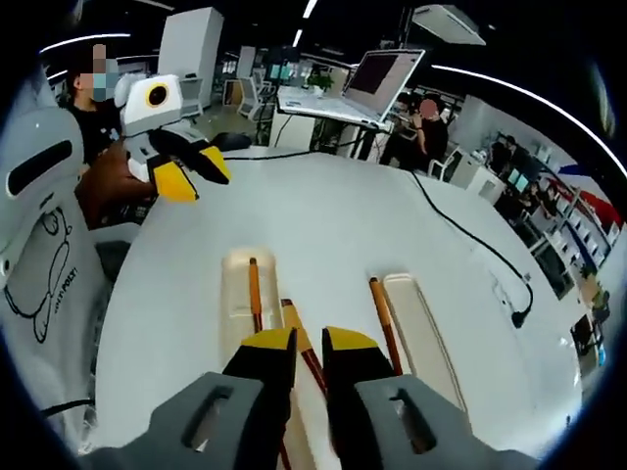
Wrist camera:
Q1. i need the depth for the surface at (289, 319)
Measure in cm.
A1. 17.3 centimetres.

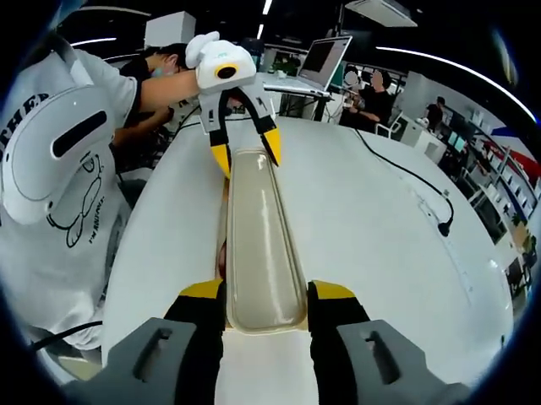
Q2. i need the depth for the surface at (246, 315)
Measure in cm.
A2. 9.9 centimetres.

